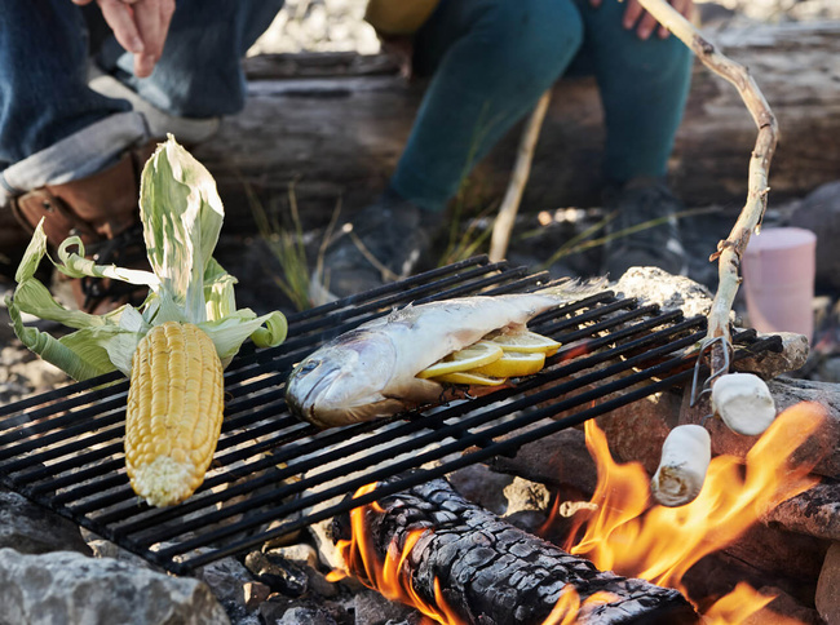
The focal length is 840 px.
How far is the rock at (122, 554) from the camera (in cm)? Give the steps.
Edge pixels: (86, 543), (153, 569)
Physical size ≈ 18.6 cm
Apparent size = √((153 − 86)² + (569 − 543)²) = 72 px
Depth = focal length × physical size ÷ apparent size = 840 × 18.6 ÷ 72 = 217.0 cm
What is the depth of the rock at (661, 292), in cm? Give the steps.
Edge pixels: (620, 277), (711, 305)
Physical size ≈ 27.2 cm
Apparent size = √((711 − 620)² + (305 − 277)²) = 95 px
Depth = focal length × physical size ÷ apparent size = 840 × 27.2 ÷ 95 = 240.5 cm
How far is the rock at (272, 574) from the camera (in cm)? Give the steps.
Edge pixels: (246, 558), (307, 588)
Physical size ≈ 18.6 cm
Apparent size = √((307 − 246)² + (588 − 558)²) = 68 px
Depth = focal length × physical size ÷ apparent size = 840 × 18.6 ÷ 68 = 229.8 cm
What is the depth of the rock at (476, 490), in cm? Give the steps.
Edge pixels: (447, 476), (507, 501)
Physical size ≈ 19.5 cm
Apparent size = √((507 − 447)² + (501 − 476)²) = 65 px
Depth = focal length × physical size ÷ apparent size = 840 × 19.5 ÷ 65 = 252.0 cm
